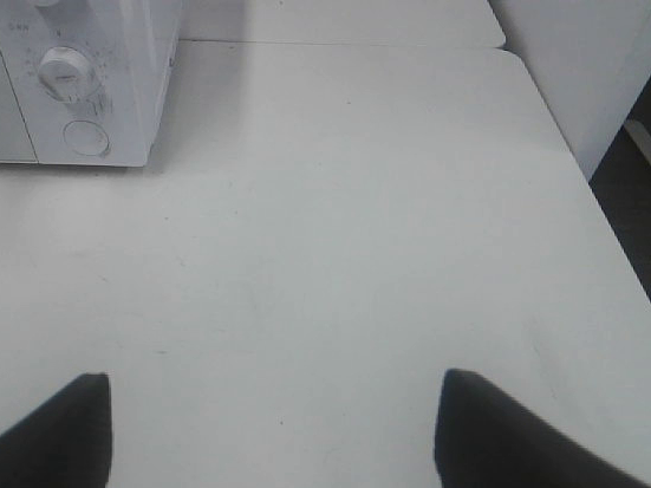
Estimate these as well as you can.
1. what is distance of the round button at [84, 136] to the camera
48.8cm
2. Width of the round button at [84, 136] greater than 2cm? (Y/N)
Y
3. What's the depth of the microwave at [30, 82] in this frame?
45.1cm
